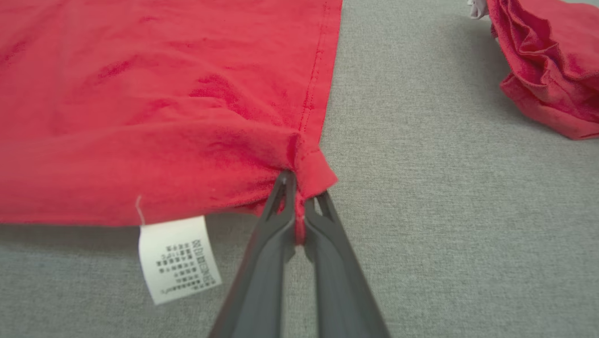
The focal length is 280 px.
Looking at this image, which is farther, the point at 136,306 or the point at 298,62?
the point at 298,62

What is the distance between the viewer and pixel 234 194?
0.11 meters

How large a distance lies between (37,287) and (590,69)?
38.0 cm

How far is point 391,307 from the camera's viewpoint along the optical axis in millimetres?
156

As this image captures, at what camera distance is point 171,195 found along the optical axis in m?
0.11

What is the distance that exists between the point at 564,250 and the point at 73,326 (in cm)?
28.9

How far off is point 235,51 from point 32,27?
0.21 meters

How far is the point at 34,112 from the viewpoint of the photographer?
0.20 metres

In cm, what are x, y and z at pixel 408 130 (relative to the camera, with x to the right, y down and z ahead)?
(8.0, -2.8, 21.0)

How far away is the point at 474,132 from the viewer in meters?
0.21

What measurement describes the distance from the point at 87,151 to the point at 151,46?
0.462 ft

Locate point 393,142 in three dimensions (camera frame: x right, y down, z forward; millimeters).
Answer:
(68, -19, 204)

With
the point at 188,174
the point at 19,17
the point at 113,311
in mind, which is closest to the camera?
the point at 188,174

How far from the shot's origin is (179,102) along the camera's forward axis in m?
0.19

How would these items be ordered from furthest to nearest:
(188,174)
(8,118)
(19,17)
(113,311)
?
(19,17) → (8,118) → (113,311) → (188,174)

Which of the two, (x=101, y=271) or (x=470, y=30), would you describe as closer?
(x=101, y=271)

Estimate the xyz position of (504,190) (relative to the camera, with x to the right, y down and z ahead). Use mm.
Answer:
(137, 14, 191)

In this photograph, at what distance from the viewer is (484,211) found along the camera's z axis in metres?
0.18

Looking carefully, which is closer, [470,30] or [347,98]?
[347,98]

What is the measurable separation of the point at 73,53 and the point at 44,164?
0.526 ft

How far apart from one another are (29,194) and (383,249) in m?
0.18

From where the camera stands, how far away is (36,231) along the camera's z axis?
165 millimetres

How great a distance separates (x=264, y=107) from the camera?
0.21m
